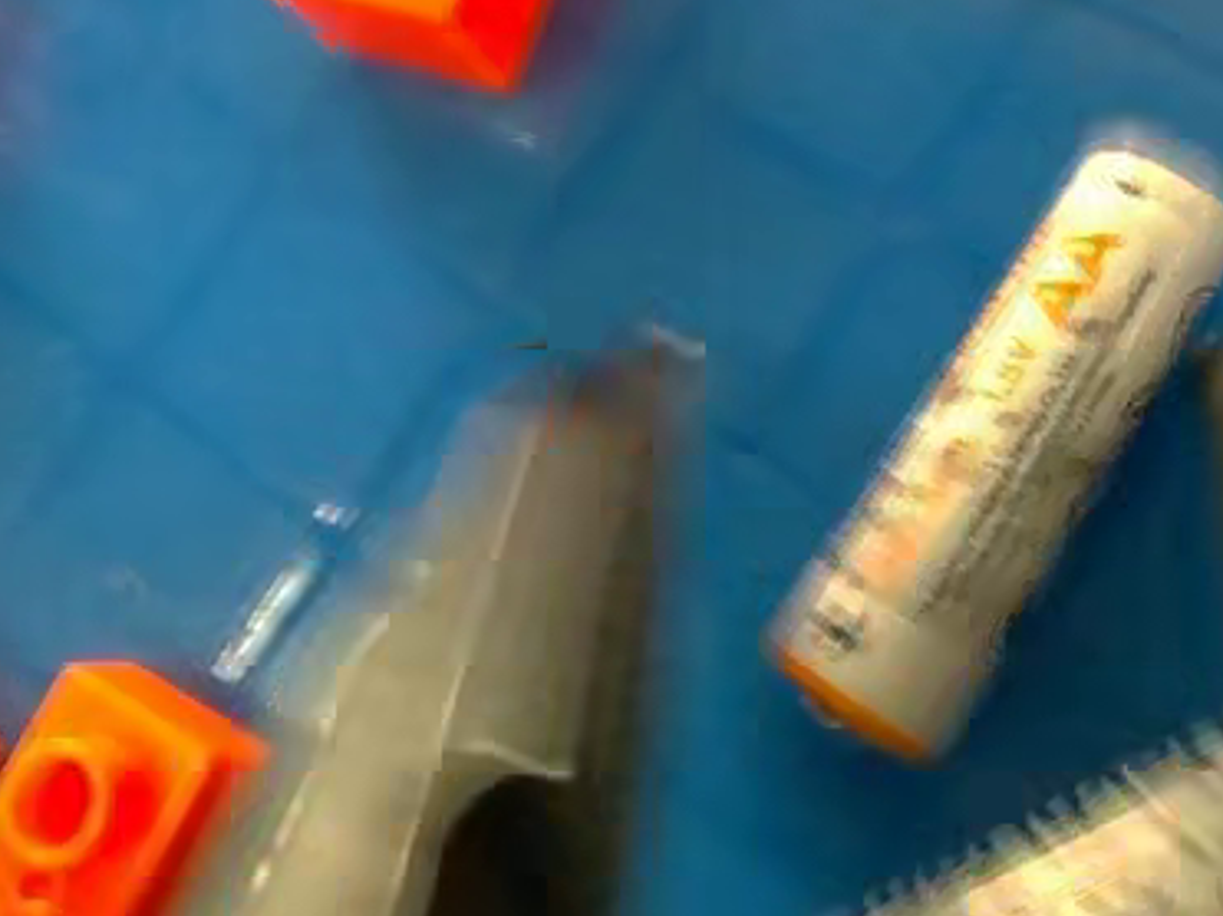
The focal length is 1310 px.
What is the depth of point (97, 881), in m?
0.105
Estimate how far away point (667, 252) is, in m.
0.127
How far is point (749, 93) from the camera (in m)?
0.130
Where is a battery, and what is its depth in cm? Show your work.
Position in the image: (885, 634)
Opposite edges: (931, 390), (1092, 487)
Apparent size = sqrt((1092 - 931)^2 + (487 - 390)^2) = 188 px
Real size ≈ 1.6 cm
Distance from the camera = focal length * real size / apparent size = 1310 * 1.6 / 188 = 11.1 cm
